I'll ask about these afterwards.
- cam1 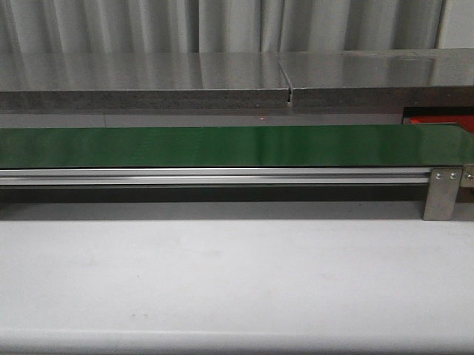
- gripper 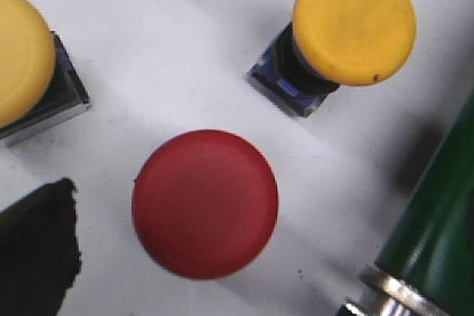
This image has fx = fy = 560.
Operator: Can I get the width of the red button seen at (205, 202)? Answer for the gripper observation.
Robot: 3.8 cm
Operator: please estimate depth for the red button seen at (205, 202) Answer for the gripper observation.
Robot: 14.7 cm
